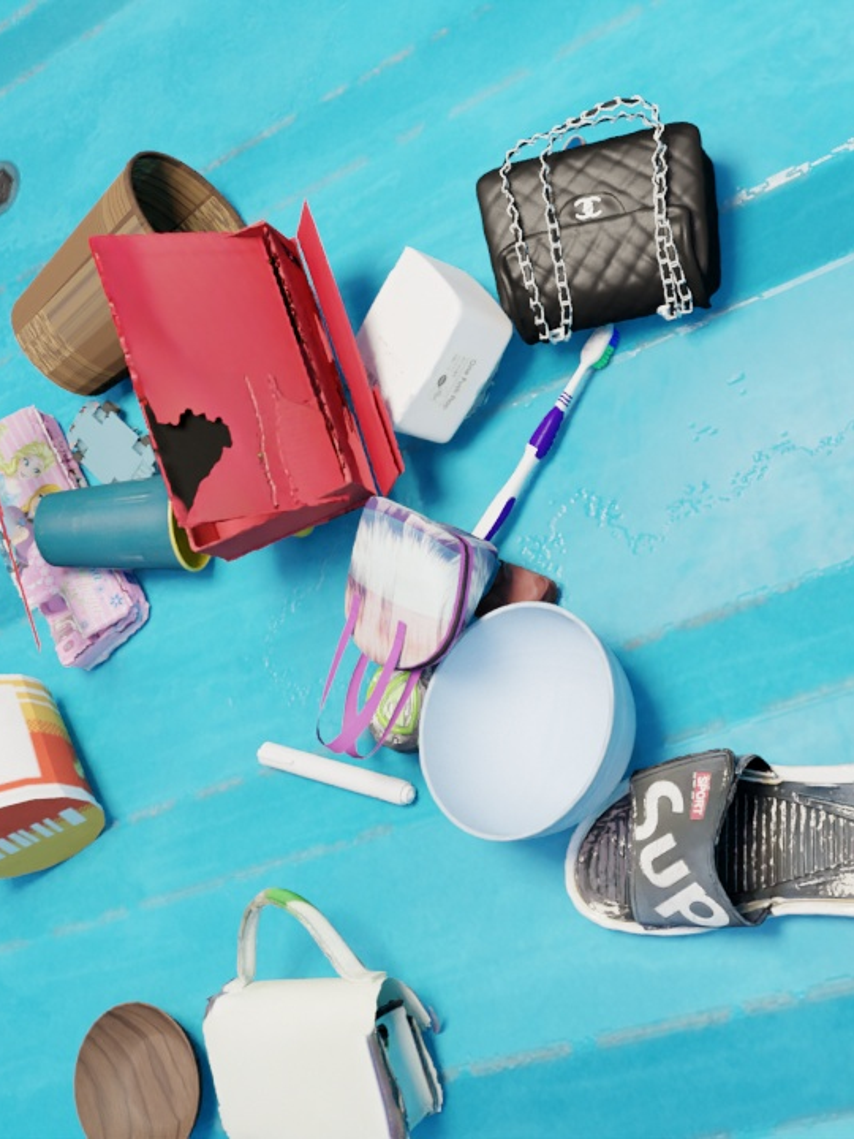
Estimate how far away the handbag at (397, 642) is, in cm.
97.3
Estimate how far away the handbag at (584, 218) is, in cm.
94.1
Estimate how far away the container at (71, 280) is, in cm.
114.7
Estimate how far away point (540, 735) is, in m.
0.890
